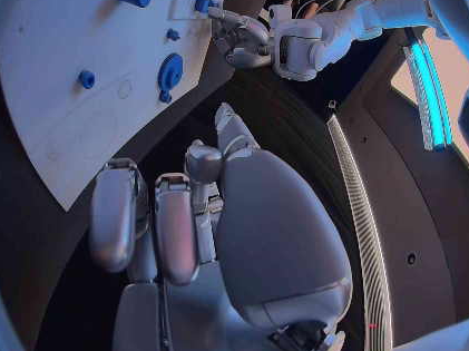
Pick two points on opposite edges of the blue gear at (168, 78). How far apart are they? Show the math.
True size ~ 7.7 cm
Opposite edges: (161, 100), (177, 54)
Apparent size = sqrt((177 - 161)**2 + (100 - 54)**2) = 49 px
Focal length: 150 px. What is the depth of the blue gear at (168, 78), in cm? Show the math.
Depth = focal length * true size / apparent size = 150 * 7.7 / 49 = 23.6 cm
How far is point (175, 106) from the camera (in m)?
0.36
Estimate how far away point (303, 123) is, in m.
2.14
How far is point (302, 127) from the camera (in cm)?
200.3
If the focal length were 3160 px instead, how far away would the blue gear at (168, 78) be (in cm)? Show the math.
Depth = focal length * true size / apparent size = 3160 * 7.7 / 49 = 496.6 cm
